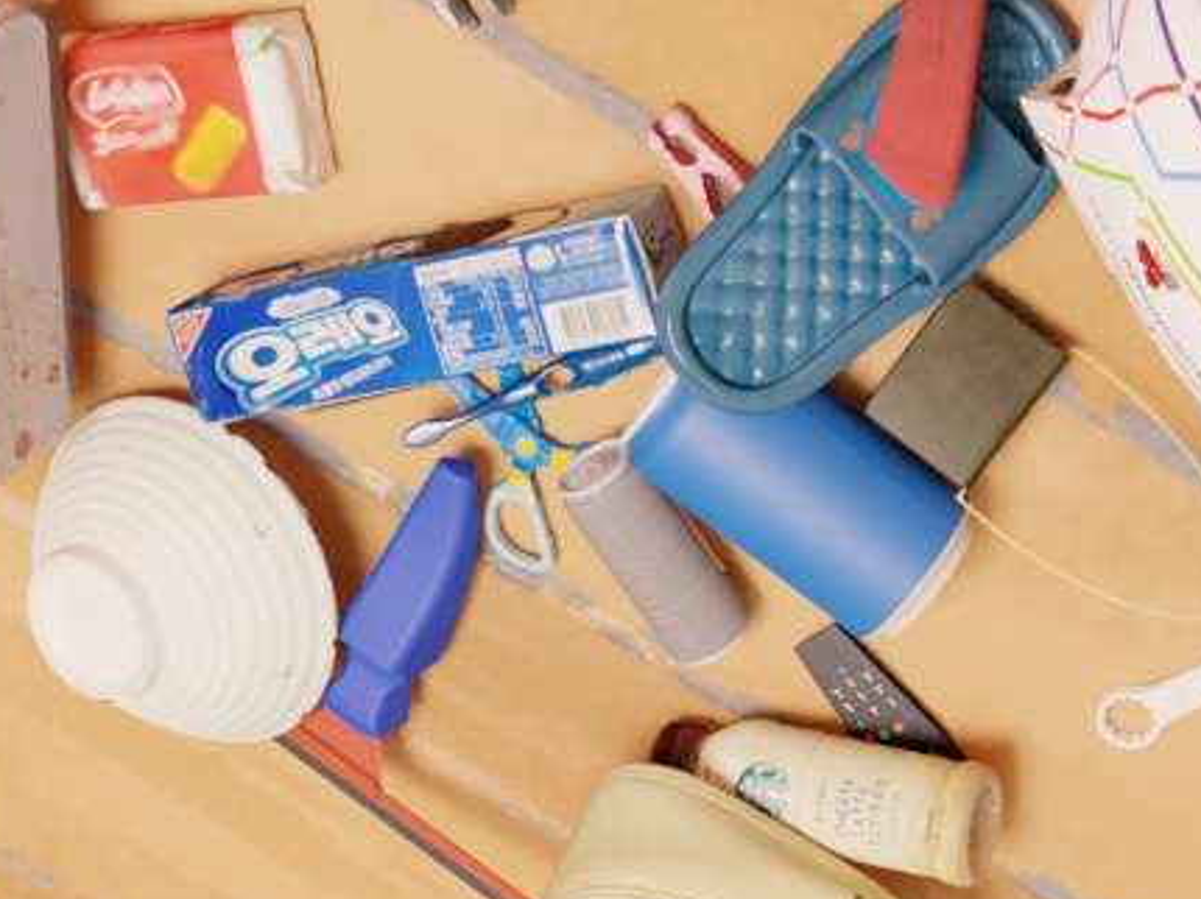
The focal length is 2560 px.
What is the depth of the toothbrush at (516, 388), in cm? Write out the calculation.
Opposite edges: (404, 435), (658, 345)
Actual size parallel to the image plane ≈ 12.0 cm
Size in pixels = √((658 − 404)² + (435 − 345)²) = 269 px
Depth = focal length × actual size / size in pixels = 2560 × 12.0 / 269 = 114.2 cm
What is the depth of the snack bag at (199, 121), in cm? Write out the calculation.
Opposite edges: (65, 125), (323, 97)
Actual size parallel to the image plane ≈ 11.3 cm
Size in pixels = √((323 − 65)² + (125 − 97)²) = 260 px
Depth = focal length × actual size / size in pixels = 2560 × 11.3 / 260 = 111.3 cm
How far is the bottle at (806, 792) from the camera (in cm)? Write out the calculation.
Opposite edges: (654, 752), (999, 835)
Actual size parallel to the image plane ≈ 16.4 cm
Size in pixels = √((999 − 654)² + (835 − 752)²) = 355 px
Depth = focal length × actual size / size in pixels = 2560 × 16.4 / 355 = 118.3 cm
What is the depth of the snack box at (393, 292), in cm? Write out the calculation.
Opposite edges: (171, 341), (680, 246)
Actual size parallel to the image plane ≈ 22.6 cm
Size in pixels = √((680 − 171)² + (341 − 246)²) = 518 px
Depth = focal length × actual size / size in pixels = 2560 × 22.6 / 518 = 111.7 cm
